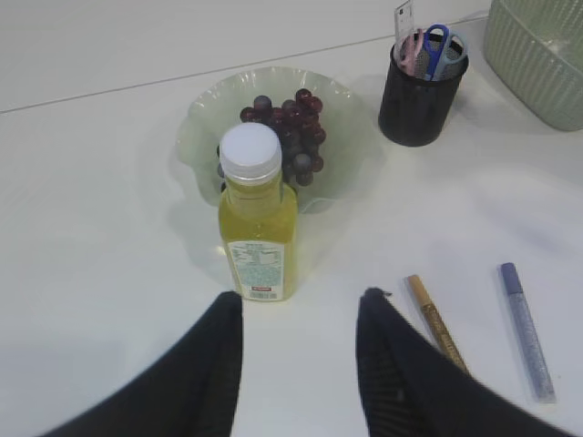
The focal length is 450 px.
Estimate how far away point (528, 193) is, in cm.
51.2
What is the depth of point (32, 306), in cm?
44.0
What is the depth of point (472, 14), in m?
0.70
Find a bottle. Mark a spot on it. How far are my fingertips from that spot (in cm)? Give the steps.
Where the fingertips would meet: pixel (300, 321), depth ≈ 12.0 cm
Bottle: pixel (257, 224), depth ≈ 32.7 cm
Ahead = object depth - fingertip depth = 32.7 - 12.0 = 20.7 cm
Right of the fingertips ≈ -2.8 cm
Down from the fingertips ≈ -1.7 cm
Straight-line distance = √(ahead² + right² + down²) = √(20.7² + (-2.8)² + (-1.7)²) = 21.0 cm
